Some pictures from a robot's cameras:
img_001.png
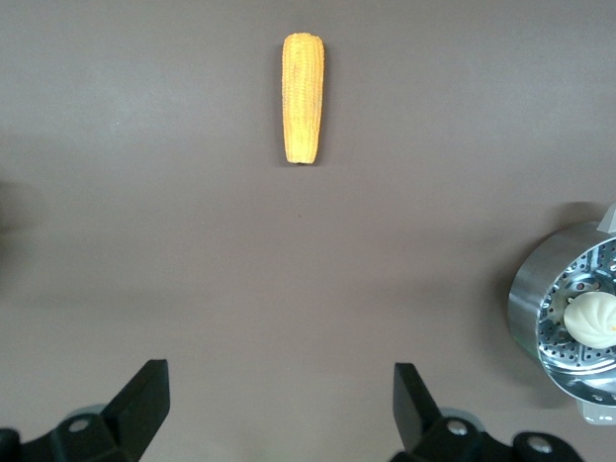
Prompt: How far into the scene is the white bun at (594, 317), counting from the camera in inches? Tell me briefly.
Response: The depth of the white bun at (594, 317) is 21 inches.

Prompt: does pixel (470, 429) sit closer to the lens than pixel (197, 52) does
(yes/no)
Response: yes

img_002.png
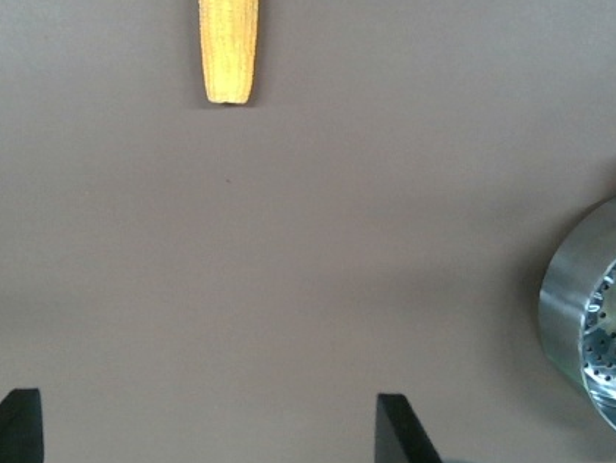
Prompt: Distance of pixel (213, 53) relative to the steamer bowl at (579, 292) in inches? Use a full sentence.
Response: From the steamer bowl at (579, 292) to pixel (213, 53) it is 15 inches.

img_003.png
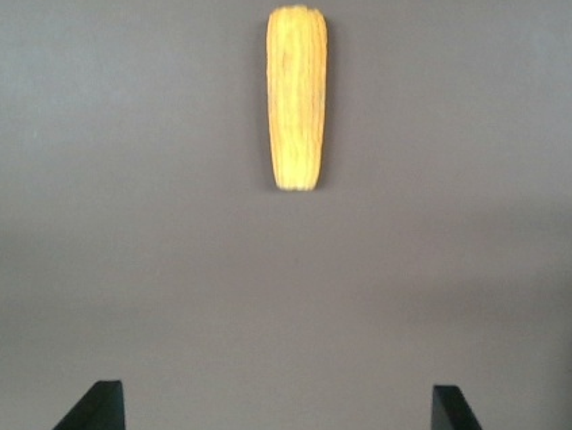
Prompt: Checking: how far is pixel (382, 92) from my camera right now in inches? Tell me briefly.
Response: The camera is separated from pixel (382, 92) by 19 inches.

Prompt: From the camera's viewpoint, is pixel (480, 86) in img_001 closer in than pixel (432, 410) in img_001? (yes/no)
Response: no

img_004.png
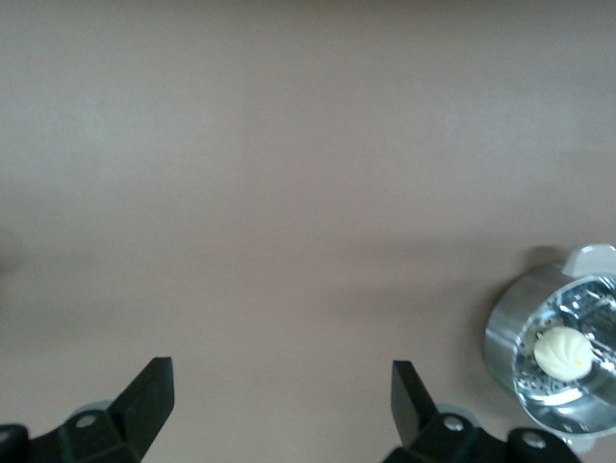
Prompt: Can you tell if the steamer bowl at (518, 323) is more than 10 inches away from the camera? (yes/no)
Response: yes

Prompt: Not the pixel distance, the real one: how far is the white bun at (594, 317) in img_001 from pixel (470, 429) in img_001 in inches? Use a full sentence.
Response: The segment joining the white bun at (594, 317) in img_001 and pixel (470, 429) in img_001 has a length of 22 inches.

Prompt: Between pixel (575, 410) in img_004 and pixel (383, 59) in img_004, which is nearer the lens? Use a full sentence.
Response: Between pixel (383, 59) in img_004 and pixel (575, 410) in img_004, the one that comes first in depth is pixel (383, 59) in img_004.

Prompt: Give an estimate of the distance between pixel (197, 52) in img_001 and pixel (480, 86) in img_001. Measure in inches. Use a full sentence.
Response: The segment joining pixel (197, 52) in img_001 and pixel (480, 86) in img_001 has a length of 15 inches.

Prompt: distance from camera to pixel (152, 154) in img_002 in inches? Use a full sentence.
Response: The z-distance from the camera to pixel (152, 154) in img_002 is 21 inches.

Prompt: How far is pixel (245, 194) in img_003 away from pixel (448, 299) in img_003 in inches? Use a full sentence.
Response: The 3D distance between pixel (245, 194) in img_003 and pixel (448, 299) in img_003 comes to 9 inches.

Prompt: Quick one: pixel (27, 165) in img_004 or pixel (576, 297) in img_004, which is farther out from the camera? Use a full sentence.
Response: Ranking pixel (576, 297) in img_004 and pixel (27, 165) in img_004 by depth, the farther comes out as pixel (576, 297) in img_004.

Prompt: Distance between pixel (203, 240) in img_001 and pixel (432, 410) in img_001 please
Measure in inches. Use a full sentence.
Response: The real-world distance between pixel (203, 240) in img_001 and pixel (432, 410) in img_001 is approximately 19 inches.

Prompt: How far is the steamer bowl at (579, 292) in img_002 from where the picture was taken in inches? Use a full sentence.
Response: The distance between the lens and the steamer bowl at (579, 292) in img_002 is 21 inches.

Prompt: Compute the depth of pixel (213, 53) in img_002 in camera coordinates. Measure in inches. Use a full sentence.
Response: Relative to the camera, pixel (213, 53) in img_002 sits at a depth of 18 inches.

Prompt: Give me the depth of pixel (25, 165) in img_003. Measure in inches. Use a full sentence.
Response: The camera sees pixel (25, 165) in img_003 at a depth of 20 inches.

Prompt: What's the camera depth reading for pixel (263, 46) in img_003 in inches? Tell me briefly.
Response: The camera depth at pixel (263, 46) in img_003 is 19 inches.

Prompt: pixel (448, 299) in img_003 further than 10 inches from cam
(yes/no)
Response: yes

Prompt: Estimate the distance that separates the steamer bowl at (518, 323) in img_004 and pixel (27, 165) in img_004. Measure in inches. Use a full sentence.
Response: The steamer bowl at (518, 323) in img_004 and pixel (27, 165) in img_004 are 28 inches apart.

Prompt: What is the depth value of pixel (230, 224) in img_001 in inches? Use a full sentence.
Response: The distance between the lens and pixel (230, 224) in img_001 is 21 inches.

